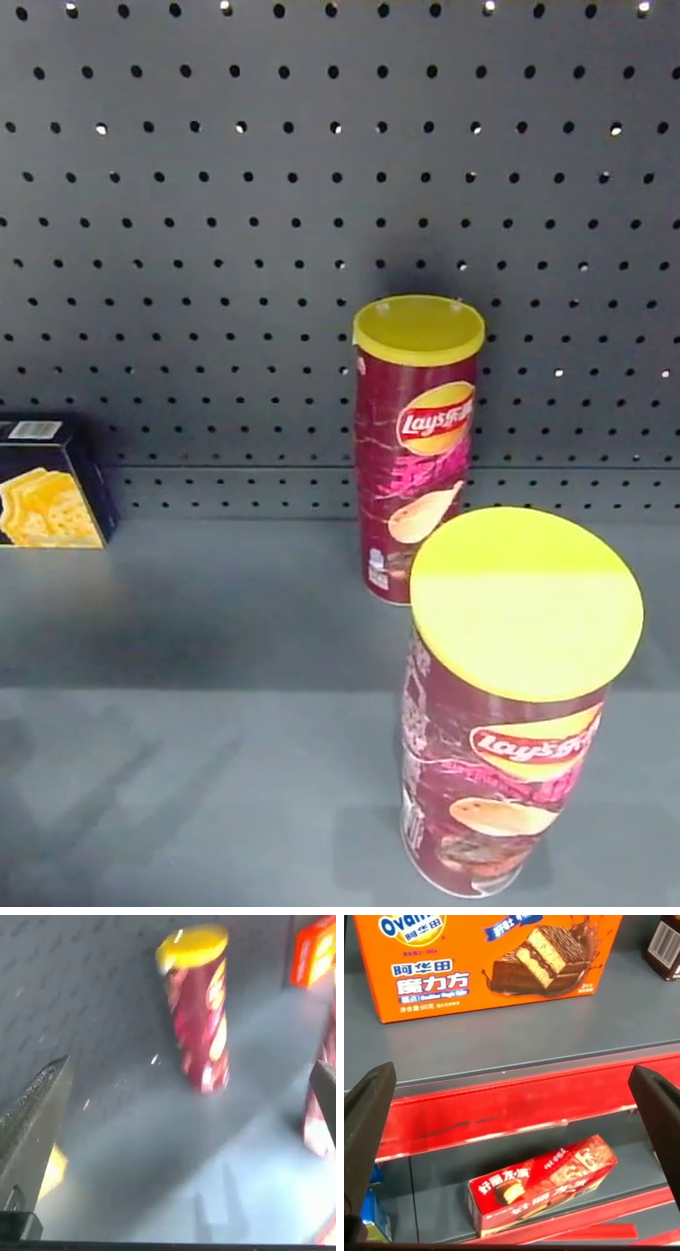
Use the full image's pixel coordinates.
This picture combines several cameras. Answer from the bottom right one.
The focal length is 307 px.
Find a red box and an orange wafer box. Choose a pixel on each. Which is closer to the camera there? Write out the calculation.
Red box: at (546, 1181), depth ≈ 47.1 cm
Orange wafer box: at (486, 962), depth ≈ 21.4 cm
Compare the depths: 21.4 < 47.1
Closer: orange wafer box
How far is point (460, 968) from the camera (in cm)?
21.1
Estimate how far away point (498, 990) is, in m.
0.233
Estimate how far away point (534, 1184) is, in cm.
46.7
